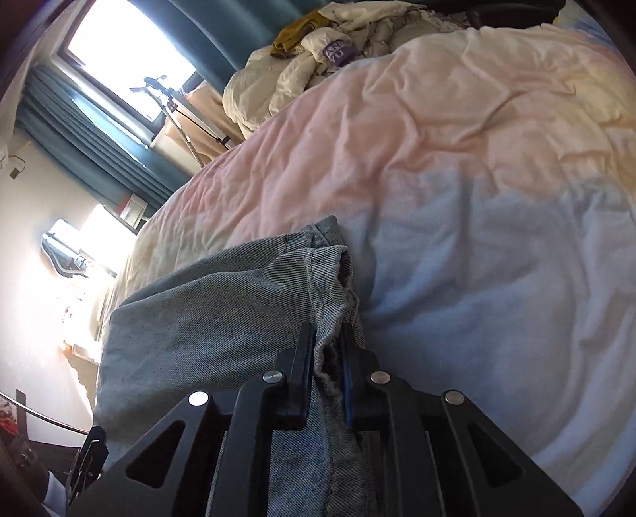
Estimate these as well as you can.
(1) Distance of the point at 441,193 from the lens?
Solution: roughly 5.8 in
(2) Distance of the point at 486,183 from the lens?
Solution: roughly 5.3 in
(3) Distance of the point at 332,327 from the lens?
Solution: roughly 4.2 in
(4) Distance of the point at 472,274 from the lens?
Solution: roughly 4.6 in
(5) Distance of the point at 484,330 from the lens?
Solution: roughly 3.9 in
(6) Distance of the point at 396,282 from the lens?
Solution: roughly 5.5 in
